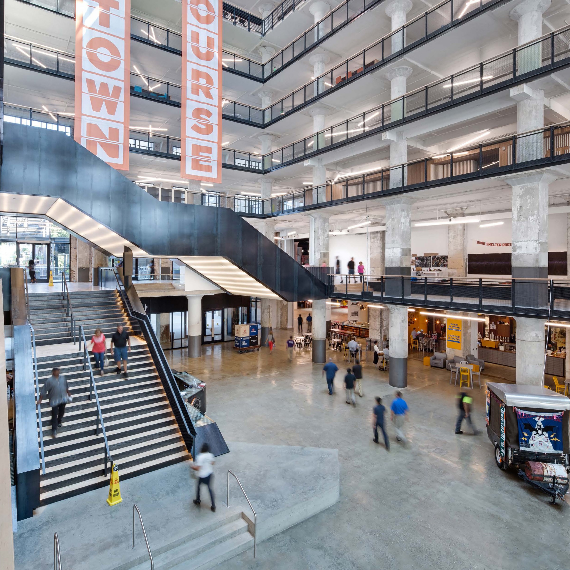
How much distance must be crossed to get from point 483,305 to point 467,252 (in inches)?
367

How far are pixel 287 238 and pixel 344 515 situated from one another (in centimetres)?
2552

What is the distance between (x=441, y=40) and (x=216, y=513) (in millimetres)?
16601

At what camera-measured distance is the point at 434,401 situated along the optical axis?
13.6 meters

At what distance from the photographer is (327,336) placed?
27078 millimetres

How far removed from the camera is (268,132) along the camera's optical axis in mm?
22203

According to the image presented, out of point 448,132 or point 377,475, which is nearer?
point 377,475

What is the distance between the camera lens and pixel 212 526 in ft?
21.5

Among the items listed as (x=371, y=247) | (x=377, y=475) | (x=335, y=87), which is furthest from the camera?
(x=371, y=247)

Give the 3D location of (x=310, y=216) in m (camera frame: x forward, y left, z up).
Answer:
(20.20, -1.44, 3.81)

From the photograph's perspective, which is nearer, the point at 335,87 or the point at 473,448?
the point at 473,448

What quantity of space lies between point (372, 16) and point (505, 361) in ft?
57.4

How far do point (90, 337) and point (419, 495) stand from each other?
1057 centimetres

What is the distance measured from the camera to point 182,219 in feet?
43.2

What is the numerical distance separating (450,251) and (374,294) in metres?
7.19

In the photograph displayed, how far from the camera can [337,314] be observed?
1516 inches

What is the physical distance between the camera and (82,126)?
1240 cm

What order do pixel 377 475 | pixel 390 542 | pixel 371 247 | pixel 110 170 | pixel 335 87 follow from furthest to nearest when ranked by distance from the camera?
1. pixel 371 247
2. pixel 335 87
3. pixel 110 170
4. pixel 377 475
5. pixel 390 542

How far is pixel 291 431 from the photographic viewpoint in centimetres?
1096

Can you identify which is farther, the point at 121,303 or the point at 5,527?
the point at 121,303

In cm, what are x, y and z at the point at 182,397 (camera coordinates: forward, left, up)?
(979, 278, -303)

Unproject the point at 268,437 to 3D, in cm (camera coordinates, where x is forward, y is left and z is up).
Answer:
(1058, 48, -446)

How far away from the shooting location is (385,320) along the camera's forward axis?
2356 cm
